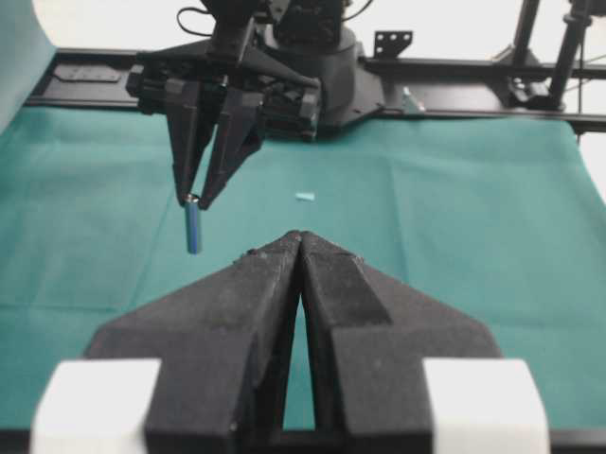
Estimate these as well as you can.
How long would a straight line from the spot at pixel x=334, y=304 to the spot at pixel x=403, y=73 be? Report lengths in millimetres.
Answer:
827
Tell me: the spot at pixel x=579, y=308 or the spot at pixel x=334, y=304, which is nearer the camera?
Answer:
spot at pixel x=334, y=304
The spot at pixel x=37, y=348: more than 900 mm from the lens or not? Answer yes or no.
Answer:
No.
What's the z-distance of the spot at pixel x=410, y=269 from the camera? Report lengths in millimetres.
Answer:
522
